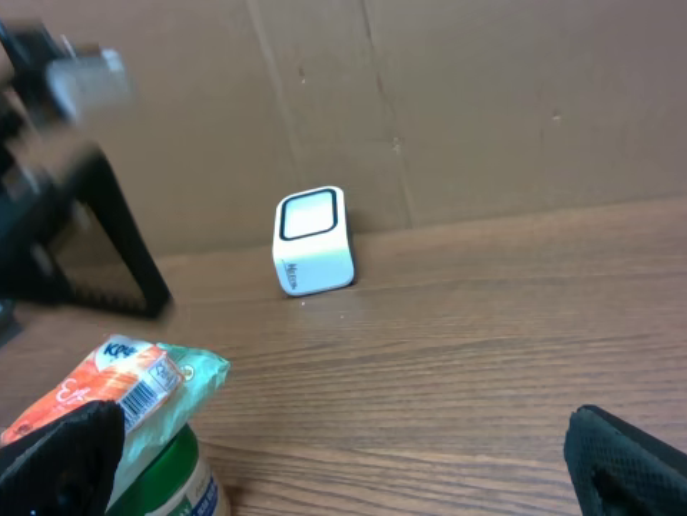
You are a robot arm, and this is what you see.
A grasp on the small white boxy scanner requires a jaw opening of about 8.7cm.
The distance from the camera to the small white boxy scanner is 53.0cm.
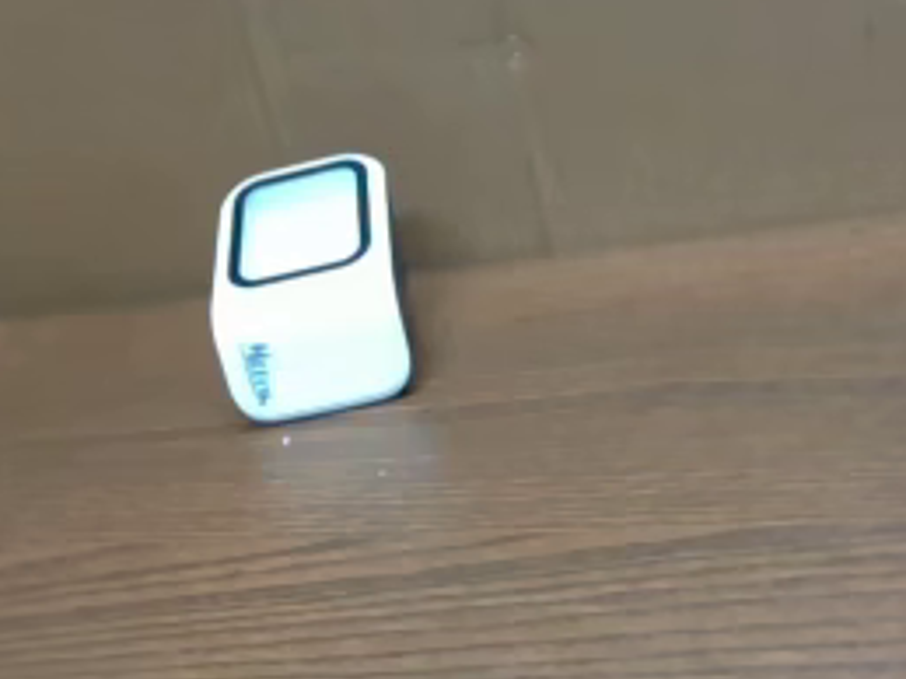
The distance from the camera to the small white boxy scanner is 53.0cm.
